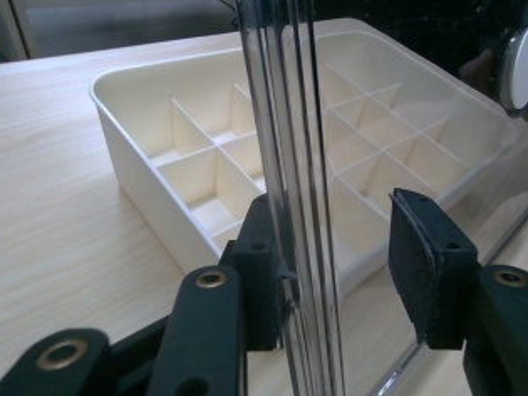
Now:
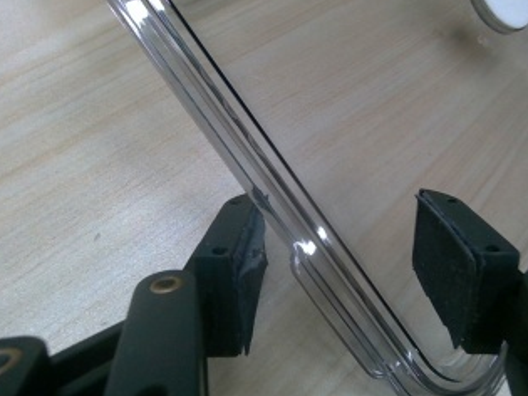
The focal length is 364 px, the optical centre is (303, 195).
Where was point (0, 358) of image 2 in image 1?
on the gripper
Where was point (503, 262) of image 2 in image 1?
on the gripper
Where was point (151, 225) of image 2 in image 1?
out of view
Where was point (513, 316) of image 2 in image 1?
on the gripper
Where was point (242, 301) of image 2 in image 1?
on the gripper
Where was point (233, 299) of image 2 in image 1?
on the gripper
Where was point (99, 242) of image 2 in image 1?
out of view
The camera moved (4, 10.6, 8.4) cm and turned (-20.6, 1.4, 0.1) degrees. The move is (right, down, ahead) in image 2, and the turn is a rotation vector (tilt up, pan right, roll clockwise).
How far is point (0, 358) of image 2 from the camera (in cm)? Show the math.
Match in image 1: it moves with the camera, so can't triangulate
Depth ≈ 5.0 cm
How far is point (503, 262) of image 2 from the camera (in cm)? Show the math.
Match in image 1: it moves with the camera, so can't triangulate
Depth ≈ 6.7 cm
